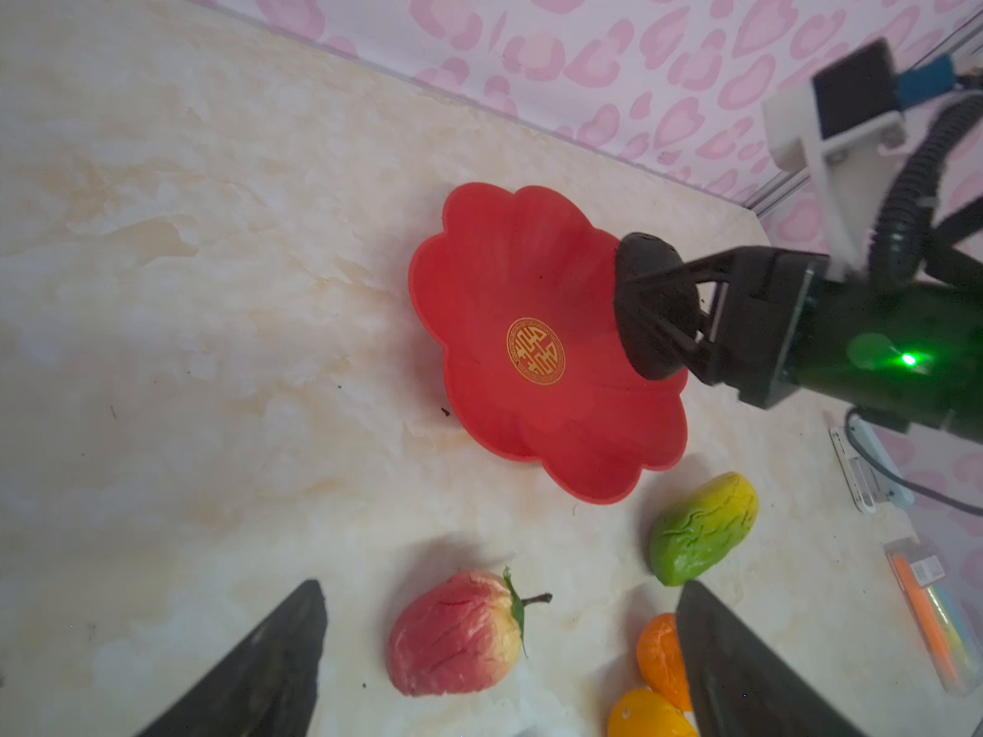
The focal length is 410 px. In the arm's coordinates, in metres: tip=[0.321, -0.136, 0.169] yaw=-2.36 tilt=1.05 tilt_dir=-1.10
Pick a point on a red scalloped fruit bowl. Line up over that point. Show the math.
Red scalloped fruit bowl: pixel (515, 274)
Where the gripper would land: (348, 613)
Error right in the picture ≈ 0.102 m
Error up in the picture ≈ 0.250 m
Picture right, in the arm's axes = (cos(yaw), sin(yaw)) = (cos(-2.36), sin(-2.36)) = (-0.710, -0.704)
Picture up, in the arm's axes = (-sin(yaw), cos(yaw)) = (0.704, -0.710)
Move = error right · picture right + error up · picture up = 0.102 · (-0.710, -0.704) + 0.250 · (0.704, -0.710) = (0.104, -0.249) m
Target = tip + move = (0.321, -0.136) + (0.104, -0.249) = (0.425, -0.385) m
Distance to move = √(0.104² + (-0.249)²) = 0.270 m
Lined up before the move (within 0.02 m)? 0.270 ≥ 0.02, so no
